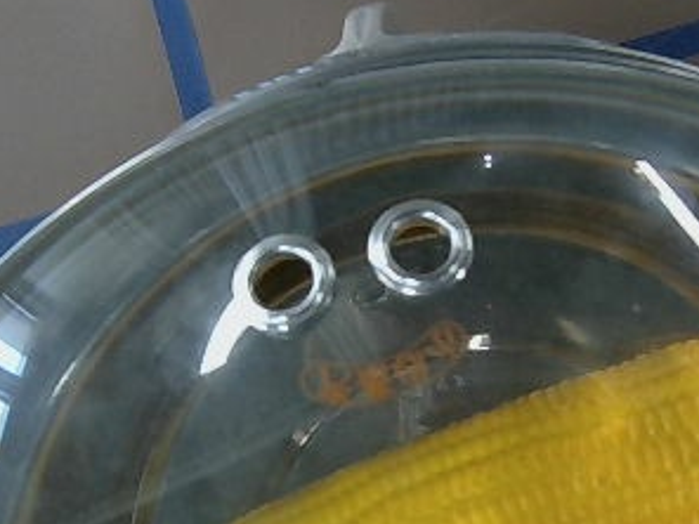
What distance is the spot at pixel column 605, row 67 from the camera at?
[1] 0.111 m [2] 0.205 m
2

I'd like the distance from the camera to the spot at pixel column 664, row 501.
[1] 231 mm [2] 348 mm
1

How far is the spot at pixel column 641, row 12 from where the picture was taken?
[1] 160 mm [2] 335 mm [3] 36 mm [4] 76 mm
2

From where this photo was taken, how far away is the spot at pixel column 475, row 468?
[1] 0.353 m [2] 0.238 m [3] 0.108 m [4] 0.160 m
2

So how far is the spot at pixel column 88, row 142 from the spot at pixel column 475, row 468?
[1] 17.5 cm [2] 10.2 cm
1

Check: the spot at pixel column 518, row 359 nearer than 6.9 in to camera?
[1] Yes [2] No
2

